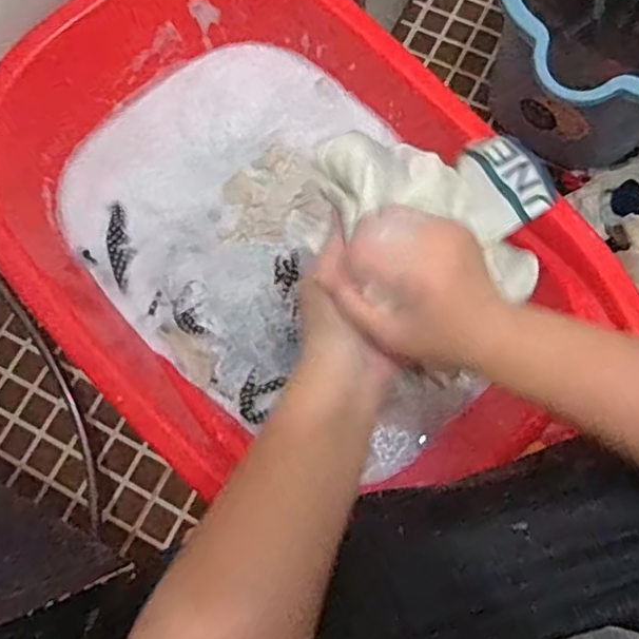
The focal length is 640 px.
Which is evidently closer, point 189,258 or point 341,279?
point 341,279

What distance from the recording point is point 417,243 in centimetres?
35.6

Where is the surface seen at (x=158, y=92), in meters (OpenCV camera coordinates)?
(-0.206, -0.299, 0.812)

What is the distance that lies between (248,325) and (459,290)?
1.449 ft

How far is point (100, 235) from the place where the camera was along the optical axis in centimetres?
79.1

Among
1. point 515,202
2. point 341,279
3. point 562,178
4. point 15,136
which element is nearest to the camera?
point 341,279

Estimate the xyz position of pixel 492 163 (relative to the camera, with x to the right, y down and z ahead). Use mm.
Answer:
(132, -121, 471)

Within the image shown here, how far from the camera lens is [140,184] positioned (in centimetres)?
80.3

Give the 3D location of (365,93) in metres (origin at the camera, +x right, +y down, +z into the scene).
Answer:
(0.058, -0.289, 0.778)

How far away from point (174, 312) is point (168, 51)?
1.105 feet

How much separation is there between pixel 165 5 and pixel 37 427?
1.877ft

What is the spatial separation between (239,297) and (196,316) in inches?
2.12

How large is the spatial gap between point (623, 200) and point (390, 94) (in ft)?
1.085

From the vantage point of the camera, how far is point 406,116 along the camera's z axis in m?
0.754

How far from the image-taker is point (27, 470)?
88.5 cm

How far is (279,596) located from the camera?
33.5 centimetres

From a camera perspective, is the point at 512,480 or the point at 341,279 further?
the point at 512,480

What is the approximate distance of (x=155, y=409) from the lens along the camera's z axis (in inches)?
26.13

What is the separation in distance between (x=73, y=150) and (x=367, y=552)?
0.606 m

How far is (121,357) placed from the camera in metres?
0.725

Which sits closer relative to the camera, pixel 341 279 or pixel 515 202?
pixel 341 279

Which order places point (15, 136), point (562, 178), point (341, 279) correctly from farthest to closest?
1. point (562, 178)
2. point (15, 136)
3. point (341, 279)

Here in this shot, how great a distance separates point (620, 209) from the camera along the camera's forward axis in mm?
793
